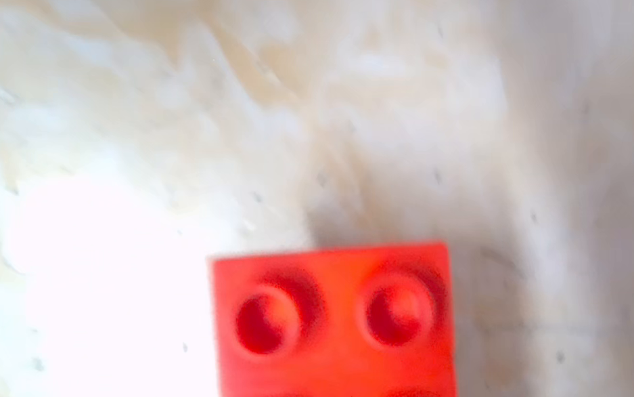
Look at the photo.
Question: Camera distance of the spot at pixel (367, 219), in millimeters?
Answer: 98 millimeters

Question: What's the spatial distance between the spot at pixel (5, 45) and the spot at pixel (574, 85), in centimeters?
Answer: 12.4 centimeters

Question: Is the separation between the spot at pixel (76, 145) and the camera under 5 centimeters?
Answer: no

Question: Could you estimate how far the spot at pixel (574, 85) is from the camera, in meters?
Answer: 0.098 meters

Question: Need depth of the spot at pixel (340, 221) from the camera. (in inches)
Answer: 3.9 inches

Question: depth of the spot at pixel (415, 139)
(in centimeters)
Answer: 9.9 centimeters

